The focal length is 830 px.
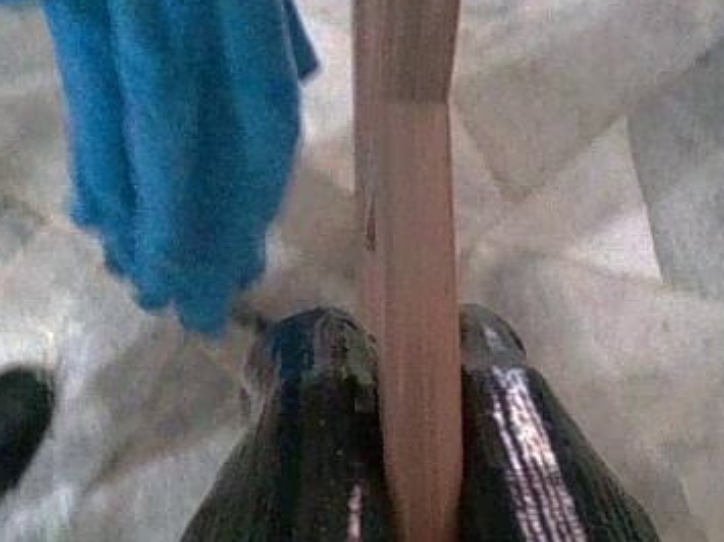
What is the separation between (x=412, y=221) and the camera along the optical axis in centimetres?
6.7

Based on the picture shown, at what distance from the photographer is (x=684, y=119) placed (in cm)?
82.5

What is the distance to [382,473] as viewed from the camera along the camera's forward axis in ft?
0.207

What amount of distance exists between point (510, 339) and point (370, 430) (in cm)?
2.0

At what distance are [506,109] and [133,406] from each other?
1.490 feet

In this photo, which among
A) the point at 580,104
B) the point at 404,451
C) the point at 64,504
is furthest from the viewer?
the point at 580,104

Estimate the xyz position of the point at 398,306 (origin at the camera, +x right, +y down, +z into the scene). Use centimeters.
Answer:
(0.3, 0.3, 6.7)

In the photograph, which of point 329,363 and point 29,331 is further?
point 29,331

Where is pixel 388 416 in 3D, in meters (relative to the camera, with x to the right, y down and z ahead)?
(0.002, 0.012, 0.065)

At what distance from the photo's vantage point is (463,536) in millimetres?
62

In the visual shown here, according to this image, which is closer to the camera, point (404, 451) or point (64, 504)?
point (404, 451)

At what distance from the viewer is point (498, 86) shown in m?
0.832

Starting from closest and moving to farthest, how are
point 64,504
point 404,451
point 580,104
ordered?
point 404,451 < point 64,504 < point 580,104

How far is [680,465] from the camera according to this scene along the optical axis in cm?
73.1

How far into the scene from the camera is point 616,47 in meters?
0.845

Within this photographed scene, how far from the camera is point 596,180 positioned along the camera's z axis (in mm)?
805

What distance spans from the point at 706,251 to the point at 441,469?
79.4 centimetres

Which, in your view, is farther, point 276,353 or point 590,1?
point 590,1

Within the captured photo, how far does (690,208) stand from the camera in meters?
0.798

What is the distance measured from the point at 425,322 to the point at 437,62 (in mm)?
21

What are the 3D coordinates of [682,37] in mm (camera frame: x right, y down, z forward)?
(327, -238, 850)

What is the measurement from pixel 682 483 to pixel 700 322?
15.2 centimetres
